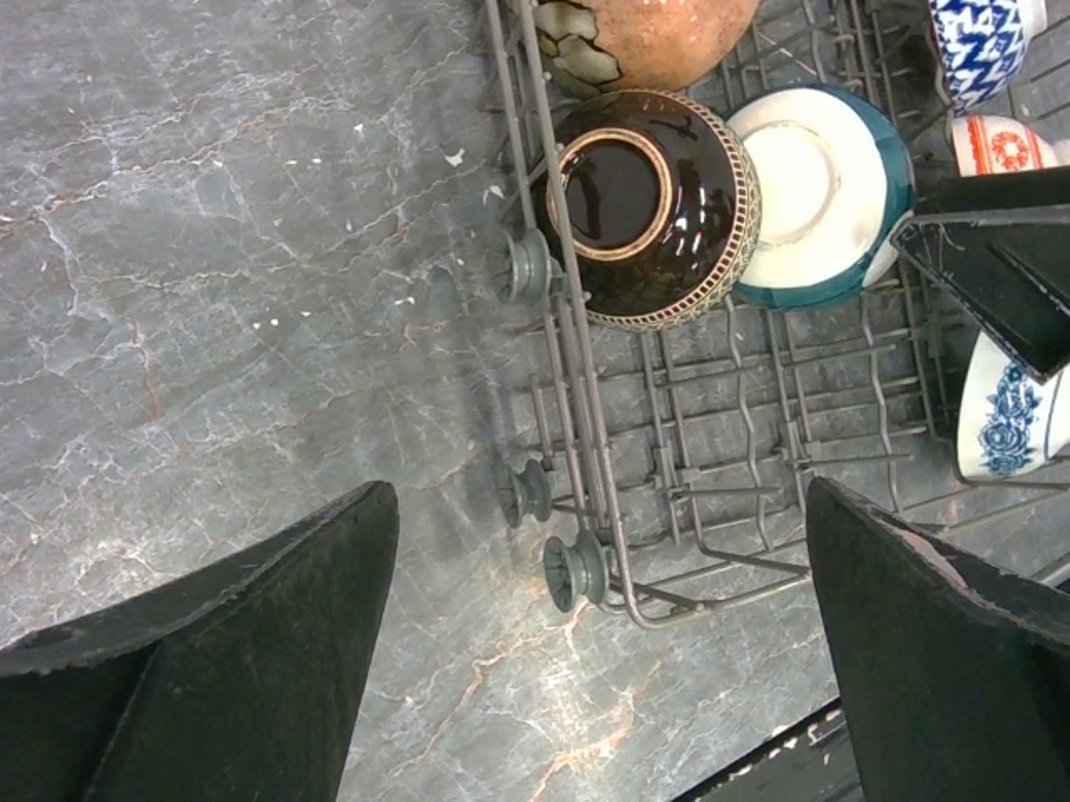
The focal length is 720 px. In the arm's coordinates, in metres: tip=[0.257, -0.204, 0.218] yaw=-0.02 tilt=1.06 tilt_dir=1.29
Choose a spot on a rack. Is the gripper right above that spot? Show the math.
Rack: at (756, 400)
Where the gripper would land: (417, 492)
Error right in the image ~ 0.193 m
Error up in the image ~ 0.052 m
Image right, in the arm's axes = (cos(yaw), sin(yaw)) = (cos(-0.02), sin(-0.02)) = (1.000, -0.020)
Image up, in the arm's axes = (-sin(yaw), cos(yaw)) = (0.020, 1.000)
Move = error right * image right + error up * image up = 0.193 * (1.000, -0.020) + 0.052 * (0.020, 1.000) = (0.194, 0.048) m
Target = tip + move = (0.257, -0.204) + (0.194, 0.048) = (0.451, -0.156) m
Length of the move = sqrt(0.194**2 + 0.048**2) = 0.200 m
Lined up (within 0.02 m)? 0.200 >= 0.02, so no
